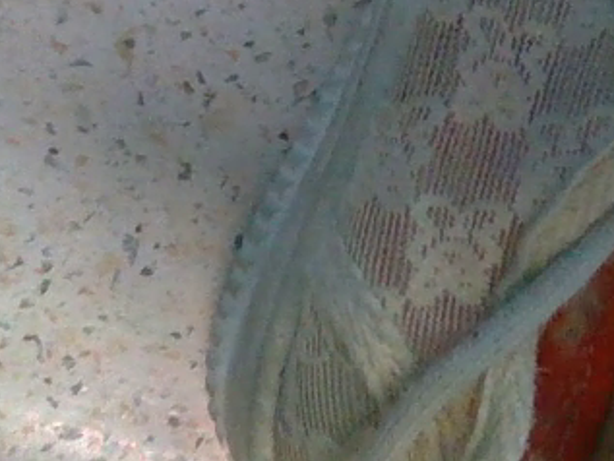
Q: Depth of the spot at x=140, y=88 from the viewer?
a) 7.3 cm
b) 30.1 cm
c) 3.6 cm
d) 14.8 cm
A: d
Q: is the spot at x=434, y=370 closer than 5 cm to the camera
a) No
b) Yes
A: a
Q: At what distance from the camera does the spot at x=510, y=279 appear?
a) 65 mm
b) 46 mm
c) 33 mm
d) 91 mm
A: d
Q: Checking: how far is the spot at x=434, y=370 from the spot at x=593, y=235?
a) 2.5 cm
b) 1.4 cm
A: a
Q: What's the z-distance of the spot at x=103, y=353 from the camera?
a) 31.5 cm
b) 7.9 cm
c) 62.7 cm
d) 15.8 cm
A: d
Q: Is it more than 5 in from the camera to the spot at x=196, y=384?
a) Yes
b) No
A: a
